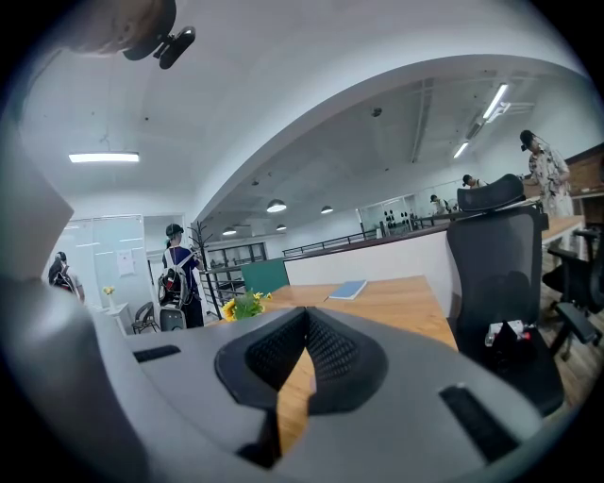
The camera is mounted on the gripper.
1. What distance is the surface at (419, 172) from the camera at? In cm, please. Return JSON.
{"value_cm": 376}
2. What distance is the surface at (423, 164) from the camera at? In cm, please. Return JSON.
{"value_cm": 366}
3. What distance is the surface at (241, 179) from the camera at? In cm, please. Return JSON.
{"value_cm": 178}
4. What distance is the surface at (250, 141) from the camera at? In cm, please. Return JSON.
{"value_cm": 141}
